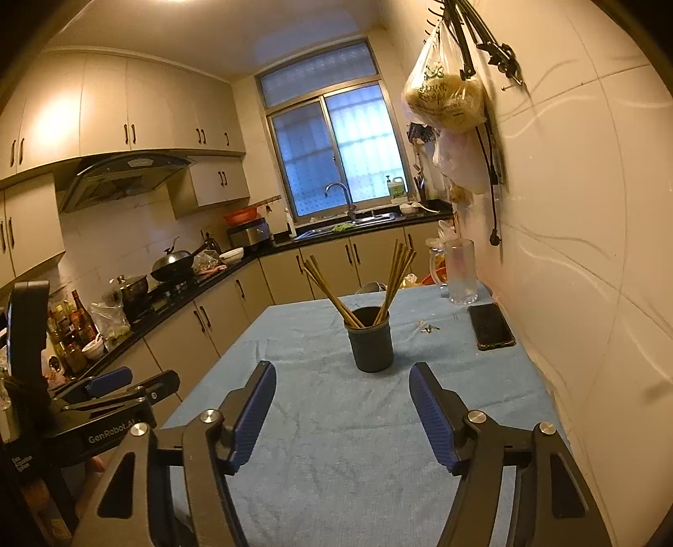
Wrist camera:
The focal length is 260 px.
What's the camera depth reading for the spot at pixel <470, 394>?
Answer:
1.1 ft
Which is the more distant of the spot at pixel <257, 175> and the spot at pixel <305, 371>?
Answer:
The spot at pixel <257, 175>
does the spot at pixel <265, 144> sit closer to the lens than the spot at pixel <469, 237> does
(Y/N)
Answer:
N
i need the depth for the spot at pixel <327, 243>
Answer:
5.6 ft
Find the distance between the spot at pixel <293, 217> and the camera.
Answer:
7.7 ft
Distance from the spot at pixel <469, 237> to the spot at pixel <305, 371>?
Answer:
3.5 ft
